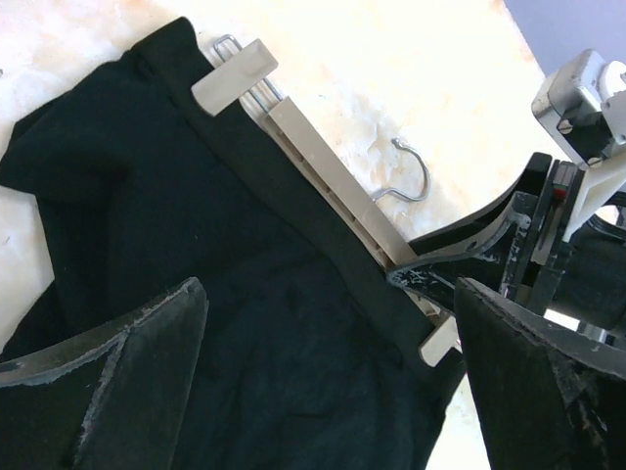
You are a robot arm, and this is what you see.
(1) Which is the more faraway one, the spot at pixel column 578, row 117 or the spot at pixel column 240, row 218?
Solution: The spot at pixel column 240, row 218
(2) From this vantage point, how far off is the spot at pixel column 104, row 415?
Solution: 8.5 cm
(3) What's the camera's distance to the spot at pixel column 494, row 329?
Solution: 11.0 cm
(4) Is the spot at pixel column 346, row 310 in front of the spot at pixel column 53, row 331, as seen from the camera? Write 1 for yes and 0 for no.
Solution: 0
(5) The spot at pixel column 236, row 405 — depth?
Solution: 23.5 cm
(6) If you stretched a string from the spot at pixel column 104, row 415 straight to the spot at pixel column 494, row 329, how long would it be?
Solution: 9.4 cm
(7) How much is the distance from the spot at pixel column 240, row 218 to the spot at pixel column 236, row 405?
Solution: 10.7 cm
